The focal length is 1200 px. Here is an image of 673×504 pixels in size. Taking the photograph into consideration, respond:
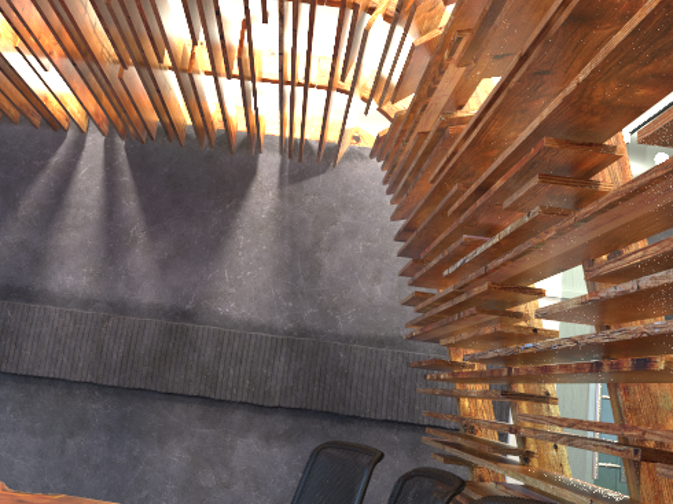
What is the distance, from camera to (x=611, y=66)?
253cm

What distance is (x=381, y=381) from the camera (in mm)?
8454

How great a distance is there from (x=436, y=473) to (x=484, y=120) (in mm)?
1176

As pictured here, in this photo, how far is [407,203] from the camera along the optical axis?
6.55m

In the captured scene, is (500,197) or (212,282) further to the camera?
(212,282)

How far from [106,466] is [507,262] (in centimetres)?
503

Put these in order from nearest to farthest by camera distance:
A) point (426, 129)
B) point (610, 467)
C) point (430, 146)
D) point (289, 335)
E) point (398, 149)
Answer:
1. point (430, 146)
2. point (426, 129)
3. point (398, 149)
4. point (610, 467)
5. point (289, 335)

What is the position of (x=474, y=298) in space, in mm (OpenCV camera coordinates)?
(522, 168, 4714)

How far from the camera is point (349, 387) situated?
844 centimetres

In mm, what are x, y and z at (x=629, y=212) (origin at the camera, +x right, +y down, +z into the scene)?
(648, -88, 2713)

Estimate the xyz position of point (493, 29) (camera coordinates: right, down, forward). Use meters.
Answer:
(0.47, -0.65, 3.53)

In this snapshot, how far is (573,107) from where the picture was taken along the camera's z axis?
9.61 ft

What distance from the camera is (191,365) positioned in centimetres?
841

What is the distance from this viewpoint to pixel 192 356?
8.42 m

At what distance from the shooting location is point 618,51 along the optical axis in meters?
2.42

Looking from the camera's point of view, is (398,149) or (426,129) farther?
(398,149)

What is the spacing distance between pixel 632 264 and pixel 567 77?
0.85 metres

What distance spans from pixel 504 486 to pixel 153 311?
4.25 metres

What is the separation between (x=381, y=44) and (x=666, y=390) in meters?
4.48

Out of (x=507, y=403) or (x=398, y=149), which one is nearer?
(x=398, y=149)

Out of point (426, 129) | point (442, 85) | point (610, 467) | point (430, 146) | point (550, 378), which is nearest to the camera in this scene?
point (550, 378)

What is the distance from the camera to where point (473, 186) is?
14.1 ft

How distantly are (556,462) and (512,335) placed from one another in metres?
0.96
